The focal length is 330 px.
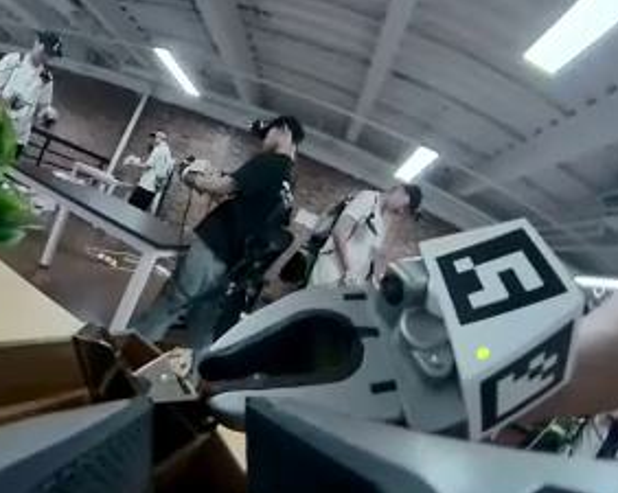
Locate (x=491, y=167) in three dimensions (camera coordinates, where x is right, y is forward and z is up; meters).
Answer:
(2.114, 3.725, 0.863)

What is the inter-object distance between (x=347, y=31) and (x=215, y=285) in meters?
2.544

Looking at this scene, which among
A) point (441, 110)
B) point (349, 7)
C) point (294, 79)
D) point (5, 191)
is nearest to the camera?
point (5, 191)

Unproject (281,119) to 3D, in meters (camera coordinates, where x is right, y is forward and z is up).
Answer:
(-0.122, 1.671, 0.664)

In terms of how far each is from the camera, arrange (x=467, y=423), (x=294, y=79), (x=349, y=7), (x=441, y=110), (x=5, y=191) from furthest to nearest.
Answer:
(x=294, y=79), (x=441, y=110), (x=349, y=7), (x=5, y=191), (x=467, y=423)

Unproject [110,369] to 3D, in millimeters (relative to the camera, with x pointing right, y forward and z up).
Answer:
(-94, 136, -63)

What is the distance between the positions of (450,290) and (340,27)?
3.178 meters

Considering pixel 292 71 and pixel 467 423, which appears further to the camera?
pixel 292 71

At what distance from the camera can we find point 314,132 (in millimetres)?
4527

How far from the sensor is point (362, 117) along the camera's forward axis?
12.079ft

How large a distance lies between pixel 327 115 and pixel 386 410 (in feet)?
14.821

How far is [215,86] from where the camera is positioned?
4180 millimetres

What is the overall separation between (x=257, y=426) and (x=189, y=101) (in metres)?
4.866

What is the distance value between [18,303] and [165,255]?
3.327 ft

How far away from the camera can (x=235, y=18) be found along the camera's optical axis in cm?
284.8

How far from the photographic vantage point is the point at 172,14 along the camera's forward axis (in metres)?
3.133

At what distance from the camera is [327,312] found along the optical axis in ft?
0.685

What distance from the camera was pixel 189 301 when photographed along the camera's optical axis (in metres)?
1.498

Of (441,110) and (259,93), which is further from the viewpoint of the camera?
(259,93)

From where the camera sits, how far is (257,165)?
1.448 metres

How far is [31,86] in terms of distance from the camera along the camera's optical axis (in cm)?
165.3

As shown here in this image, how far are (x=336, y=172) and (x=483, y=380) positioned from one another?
4558 millimetres

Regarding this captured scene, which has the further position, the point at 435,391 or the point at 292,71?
the point at 292,71
